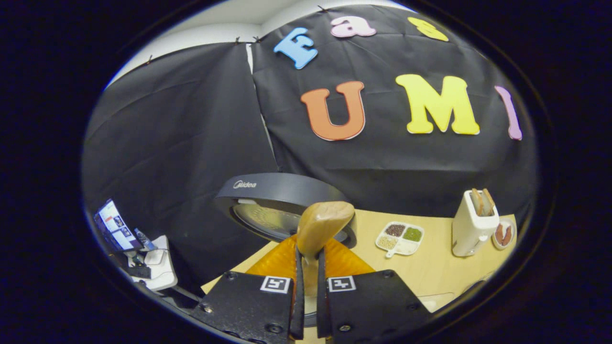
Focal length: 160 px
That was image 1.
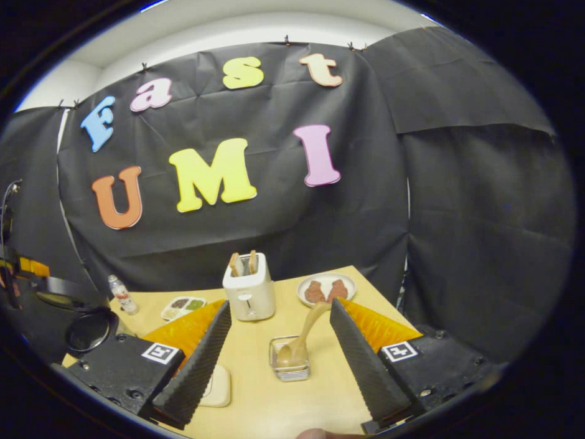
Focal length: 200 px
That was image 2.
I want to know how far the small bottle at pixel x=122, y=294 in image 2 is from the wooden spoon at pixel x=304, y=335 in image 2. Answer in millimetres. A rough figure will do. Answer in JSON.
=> {"value_mm": 675}
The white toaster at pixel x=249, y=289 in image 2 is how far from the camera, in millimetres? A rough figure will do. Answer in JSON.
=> {"value_mm": 507}
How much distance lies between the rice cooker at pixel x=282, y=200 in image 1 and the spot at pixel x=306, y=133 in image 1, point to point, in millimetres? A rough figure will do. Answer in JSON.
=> {"value_mm": 694}
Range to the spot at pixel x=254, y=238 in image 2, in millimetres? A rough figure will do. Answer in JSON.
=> {"value_mm": 857}
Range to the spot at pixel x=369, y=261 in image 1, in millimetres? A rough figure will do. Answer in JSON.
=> {"value_mm": 394}
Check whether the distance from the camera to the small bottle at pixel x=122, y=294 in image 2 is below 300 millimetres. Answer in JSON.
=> {"value": false}
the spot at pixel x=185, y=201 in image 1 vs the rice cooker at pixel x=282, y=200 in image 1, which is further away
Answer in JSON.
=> {"value": "spot at pixel x=185, y=201 in image 1"}
